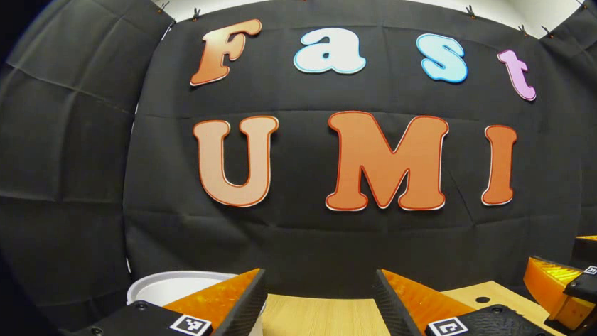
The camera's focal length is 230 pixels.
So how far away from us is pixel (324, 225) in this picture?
55.3 centimetres
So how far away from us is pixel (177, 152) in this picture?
64.2 centimetres
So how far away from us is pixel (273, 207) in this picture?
57.6 centimetres
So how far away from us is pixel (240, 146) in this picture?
60.5 centimetres
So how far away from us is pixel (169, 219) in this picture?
64.4 centimetres
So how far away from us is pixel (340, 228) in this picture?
54.6 centimetres
